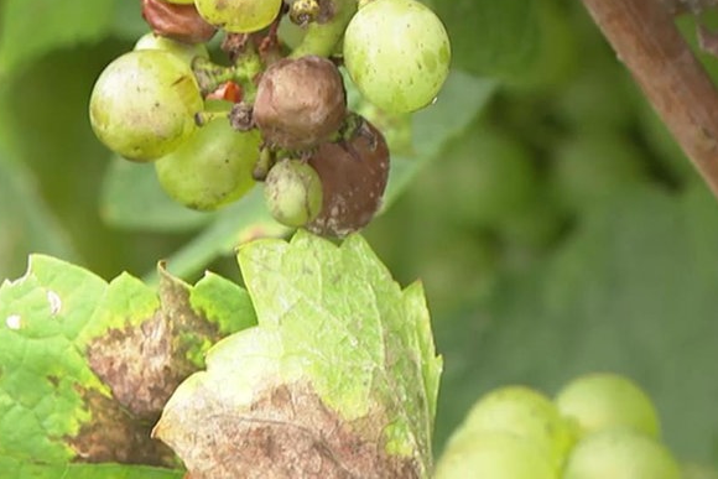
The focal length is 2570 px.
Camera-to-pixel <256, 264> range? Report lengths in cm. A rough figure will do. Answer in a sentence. The distance from the camera to pixel <256, 264> is 28 cm.
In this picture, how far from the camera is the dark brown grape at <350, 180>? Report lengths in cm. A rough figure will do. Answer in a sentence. The range from the camera to the dark brown grape at <350, 180> is 27 cm.
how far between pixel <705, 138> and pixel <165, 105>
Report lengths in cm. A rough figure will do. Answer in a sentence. In the real scene, pixel <705, 138> and pixel <165, 105> are separated by 6 cm, point to point.
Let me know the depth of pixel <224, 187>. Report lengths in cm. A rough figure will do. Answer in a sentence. From the lens, pixel <224, 187> is about 27 cm away.
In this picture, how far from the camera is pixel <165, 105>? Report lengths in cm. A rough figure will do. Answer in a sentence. The distance from the camera to pixel <165, 105> comes out to 26 cm.
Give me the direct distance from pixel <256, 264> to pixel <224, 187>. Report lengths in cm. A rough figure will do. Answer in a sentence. In the real scene, pixel <256, 264> and pixel <224, 187> are separated by 1 cm, point to point.
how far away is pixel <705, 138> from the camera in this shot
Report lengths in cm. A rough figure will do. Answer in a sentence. The camera is separated from pixel <705, 138> by 29 cm.
